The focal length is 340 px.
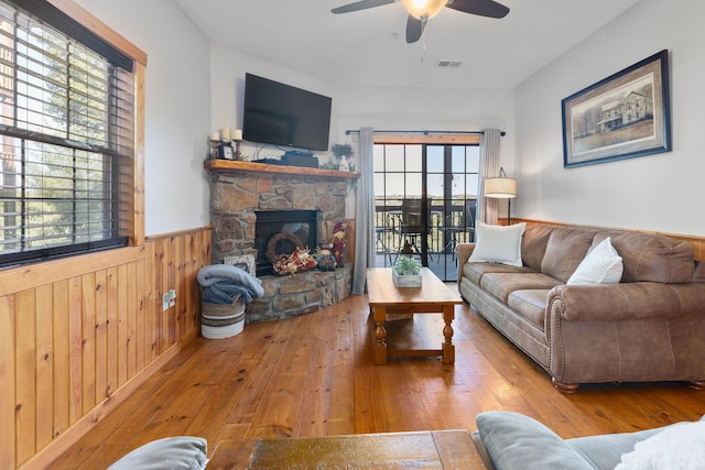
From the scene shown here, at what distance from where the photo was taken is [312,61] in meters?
3.92

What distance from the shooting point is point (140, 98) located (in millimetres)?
2240

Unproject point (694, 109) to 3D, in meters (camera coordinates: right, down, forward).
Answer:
(2.47, -0.91, 2.43)

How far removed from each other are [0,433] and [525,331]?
2.93m

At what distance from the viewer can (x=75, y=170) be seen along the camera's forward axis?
181cm

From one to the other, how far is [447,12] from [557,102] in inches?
74.2

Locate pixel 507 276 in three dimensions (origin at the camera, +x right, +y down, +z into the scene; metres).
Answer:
(1.46, 0.40, 3.18)

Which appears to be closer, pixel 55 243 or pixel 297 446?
pixel 297 446

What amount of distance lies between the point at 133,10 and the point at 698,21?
3.89 metres

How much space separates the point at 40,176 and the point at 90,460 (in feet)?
4.46

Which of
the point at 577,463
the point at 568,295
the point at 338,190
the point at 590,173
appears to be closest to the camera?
the point at 577,463

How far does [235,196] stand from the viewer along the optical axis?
350cm

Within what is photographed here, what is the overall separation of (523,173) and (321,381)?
3.95 meters

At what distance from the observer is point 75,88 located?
178 cm

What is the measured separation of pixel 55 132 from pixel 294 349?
208 cm

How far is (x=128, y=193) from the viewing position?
2.19 m

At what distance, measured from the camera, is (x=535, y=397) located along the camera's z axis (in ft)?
6.80

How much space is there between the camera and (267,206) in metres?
3.74

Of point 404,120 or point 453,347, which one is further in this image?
point 404,120

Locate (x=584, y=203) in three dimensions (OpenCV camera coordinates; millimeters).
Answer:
(2423, -334, 3508)

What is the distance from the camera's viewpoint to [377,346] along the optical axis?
2498mm

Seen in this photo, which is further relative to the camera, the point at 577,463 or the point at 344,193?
the point at 344,193

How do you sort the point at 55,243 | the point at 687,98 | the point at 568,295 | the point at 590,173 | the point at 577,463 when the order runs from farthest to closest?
the point at 590,173
the point at 687,98
the point at 568,295
the point at 55,243
the point at 577,463
